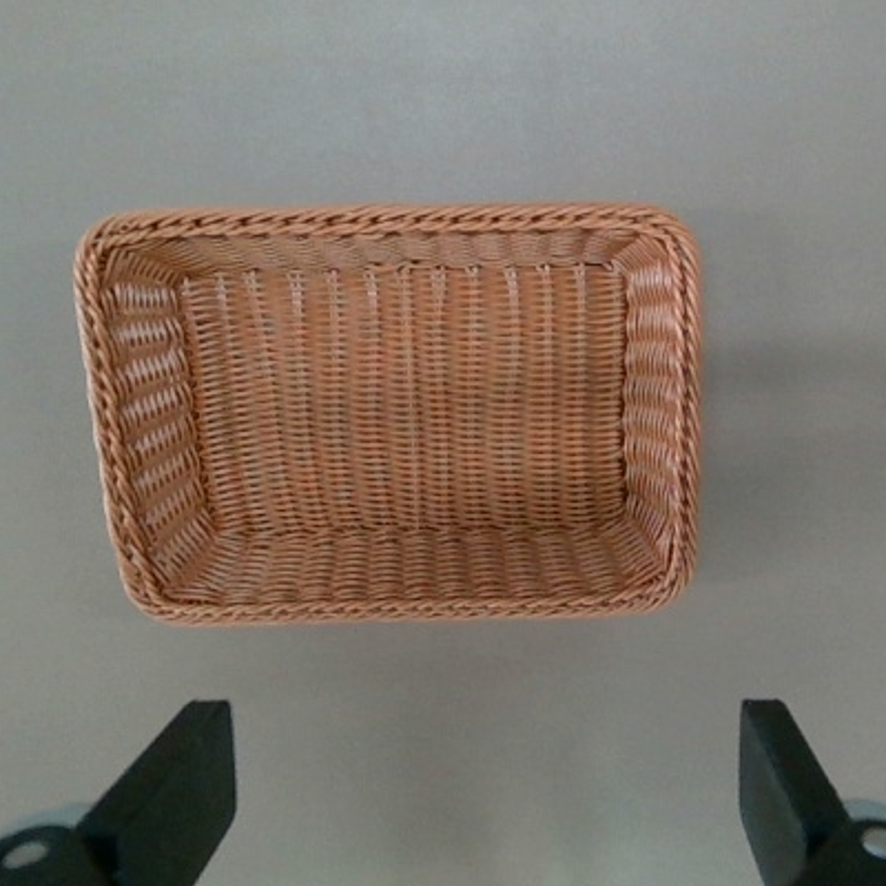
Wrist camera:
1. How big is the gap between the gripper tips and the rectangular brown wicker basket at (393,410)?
39.5 centimetres
